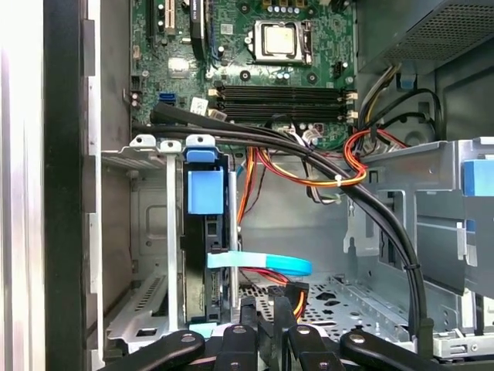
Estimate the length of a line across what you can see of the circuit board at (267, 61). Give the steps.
Physical size ≈ 24.4 cm
Edge pixels: (131, 61), (353, 61)
Size in pixels = 353 - 131 = 222 px
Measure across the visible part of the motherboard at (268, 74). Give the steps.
Physical size ≈ 24.4 cm
Edge pixels: (131, 74), (353, 74)
Size in pixels = 353 - 131 = 222 px
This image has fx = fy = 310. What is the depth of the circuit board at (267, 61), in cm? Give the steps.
Distance from the camera = focal length · physical size / size in pixels = 310 · 24.4 / 222 = 34.1 cm
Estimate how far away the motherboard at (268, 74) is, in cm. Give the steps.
Distance from the camera = focal length · physical size / size in pixels = 310 · 24.4 / 222 = 34.1 cm
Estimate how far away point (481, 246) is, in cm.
18.4
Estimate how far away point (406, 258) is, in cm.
22.5
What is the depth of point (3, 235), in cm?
15.7
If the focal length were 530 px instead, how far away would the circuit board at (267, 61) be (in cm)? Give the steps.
Distance from the camera = focal length · physical size / size in pixels = 530 · 24.4 / 222 = 58.3 cm
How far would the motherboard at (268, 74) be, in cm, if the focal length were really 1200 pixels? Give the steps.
Distance from the camera = focal length · physical size / size in pixels = 1200 · 24.4 / 222 = 131.9 cm
